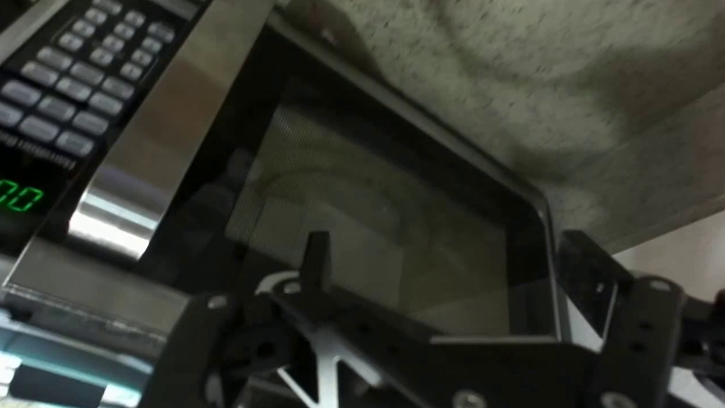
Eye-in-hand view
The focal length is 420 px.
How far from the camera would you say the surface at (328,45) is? 38.3 cm or so.
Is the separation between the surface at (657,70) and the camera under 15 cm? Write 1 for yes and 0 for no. 0
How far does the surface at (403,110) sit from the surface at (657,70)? Roughly 21.6 cm.
